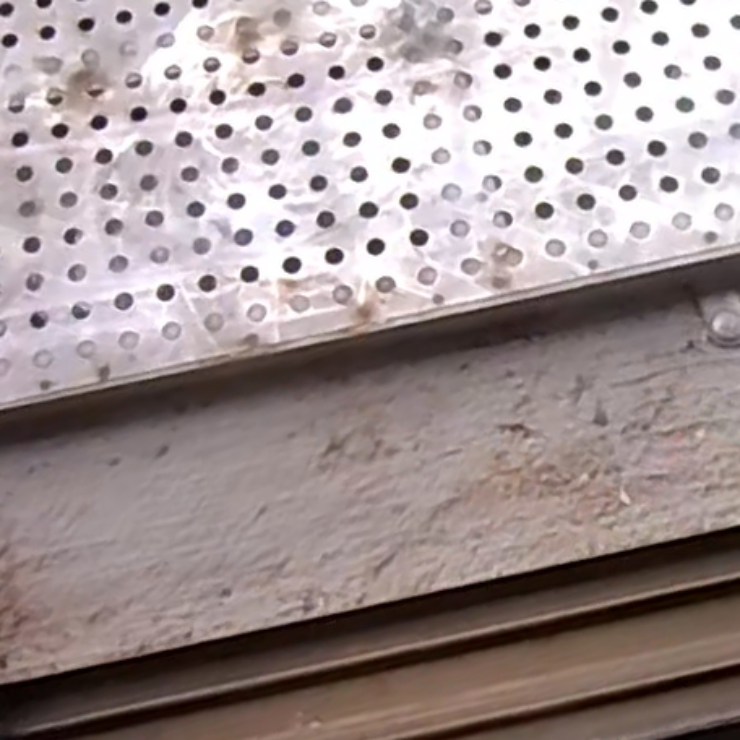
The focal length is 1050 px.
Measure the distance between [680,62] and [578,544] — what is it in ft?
0.700

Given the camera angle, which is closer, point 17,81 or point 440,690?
point 440,690

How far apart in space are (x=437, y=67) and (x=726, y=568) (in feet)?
0.796

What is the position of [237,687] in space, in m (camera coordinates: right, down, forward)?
(-0.049, 0.118, 0.390)

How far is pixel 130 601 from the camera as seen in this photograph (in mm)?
412

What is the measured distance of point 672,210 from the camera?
0.434 m

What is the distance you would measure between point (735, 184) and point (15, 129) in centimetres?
30.5

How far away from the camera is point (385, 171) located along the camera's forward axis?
447 millimetres

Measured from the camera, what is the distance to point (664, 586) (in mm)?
390

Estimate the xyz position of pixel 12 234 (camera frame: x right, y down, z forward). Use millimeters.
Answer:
(-149, -56, 443)

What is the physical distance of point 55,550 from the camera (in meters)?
0.422

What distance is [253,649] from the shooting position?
0.393m

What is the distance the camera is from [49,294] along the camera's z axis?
1.431ft

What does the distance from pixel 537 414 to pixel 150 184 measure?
0.190 m

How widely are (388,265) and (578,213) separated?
0.081m

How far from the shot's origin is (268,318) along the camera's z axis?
42.8cm

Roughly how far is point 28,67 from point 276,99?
0.110 m

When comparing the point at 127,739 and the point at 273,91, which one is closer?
the point at 127,739

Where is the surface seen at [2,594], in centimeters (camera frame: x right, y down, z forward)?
(-14.4, 8.9, 41.5)

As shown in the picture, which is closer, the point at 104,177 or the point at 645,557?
the point at 645,557

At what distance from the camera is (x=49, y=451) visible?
43.2 cm
